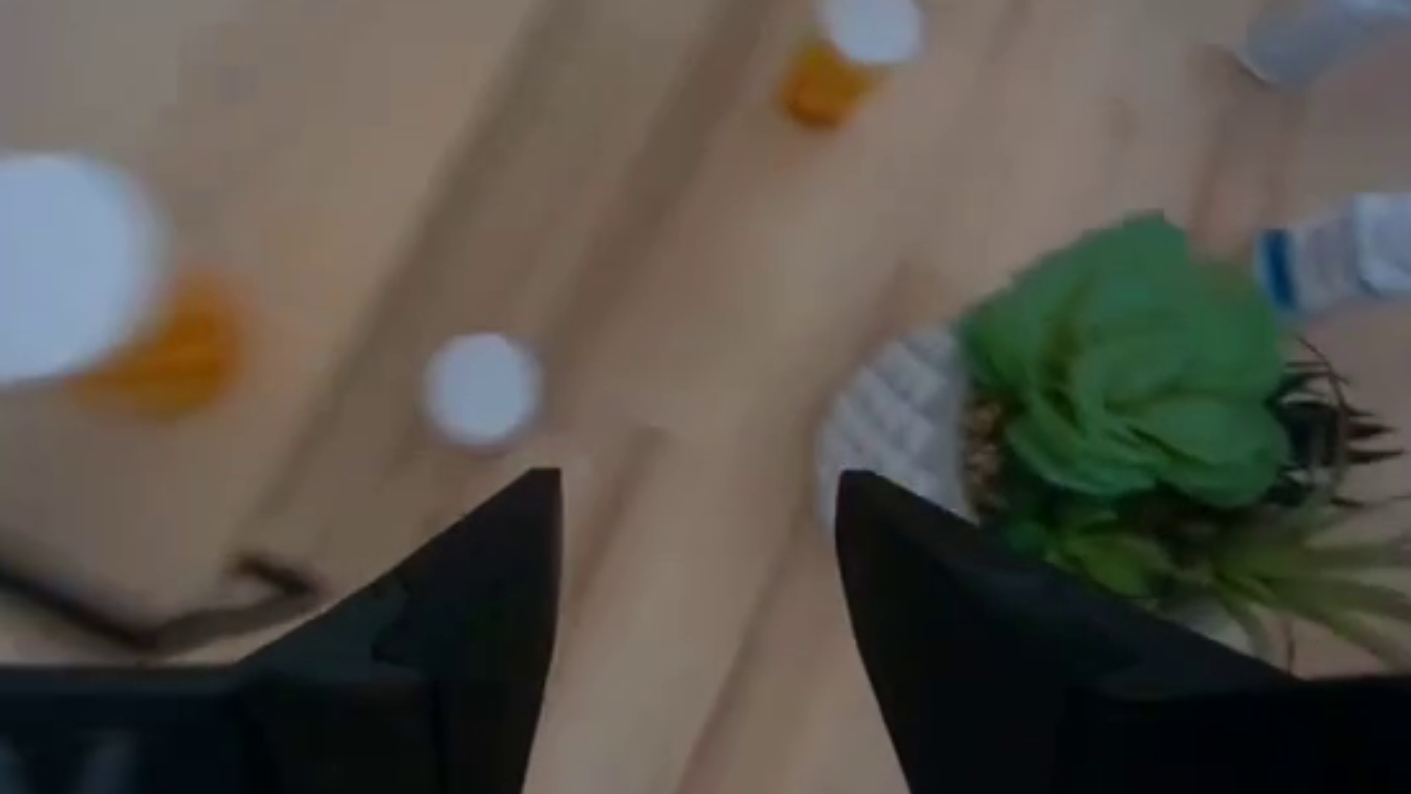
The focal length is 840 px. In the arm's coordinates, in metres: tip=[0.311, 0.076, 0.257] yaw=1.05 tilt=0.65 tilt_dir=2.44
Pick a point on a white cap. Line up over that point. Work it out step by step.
White cap: at (16, 260)
Where the gripper would land: (576, 584)
Gap right in the image ~ -0.119 m
Gap up in the image ~ 0.049 m
Image right, in the arm's axes = (cos(yaw), sin(yaw)) = (cos(1.05), sin(1.05)) = (0.498, 0.867)
Image up, in the arm's axes = (-sin(yaw), cos(yaw)) = (-0.867, 0.498)
Move = gap right * image right + gap up * image up = -0.119 * (0.498, 0.867) + 0.049 * (-0.867, 0.498) = (-0.102, -0.079) m
Target = tip + move = (0.311, 0.076) + (-0.102, -0.079) = (0.209, -0.003) m
Length of the move = sqrt((-0.102)**2 + (-0.079)**2) = 0.129 m
Lined up before moving (within 0.02 m)? 0.129 >= 0.02, so no
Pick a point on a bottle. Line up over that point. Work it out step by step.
Bottle: at (1363, 255)
Where the gripper would land: (576, 584)
Gap right in the image ~ 0.361 m
Gap up in the image ~ 0.148 m
Image right, in the arm's axes = (cos(yaw), sin(yaw)) = (cos(1.05), sin(1.05)) = (0.498, 0.867)
Image up, in the arm's axes = (-sin(yaw), cos(yaw)) = (-0.867, 0.498)
Move = gap right * image right + gap up * image up = 0.361 * (0.498, 0.867) + 0.148 * (-0.867, 0.498) = (0.051, 0.387) m
Target = tip + move = (0.311, 0.076) + (0.051, 0.387) = (0.362, 0.463) m
Length of the move = sqrt(0.051**2 + 0.387**2) = 0.390 m
Lined up before moving (within 0.02 m)? 0.390 >= 0.02, so no
